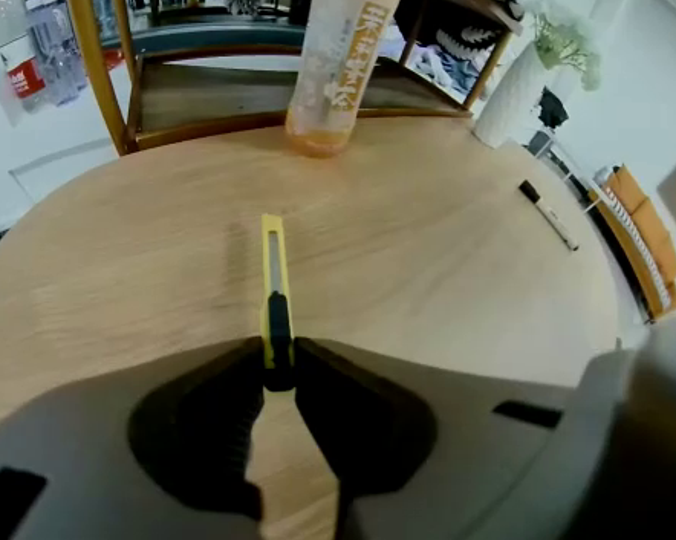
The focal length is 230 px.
> Which is further into the scene, point (245, 251) or the utility knife at (273, 294)?
A. point (245, 251)
B. the utility knife at (273, 294)
A
> Distance from the utility knife at (273, 294) to the wooden table at (447, 282)?
A. 0.299 m
B. 0.068 m
C. 0.032 m
D. 0.143 m
D
> How far does point (474, 237) lie from the point of view of this shot?
A. 0.229 m
B. 0.047 m
C. 0.080 m
D. 0.135 m
A
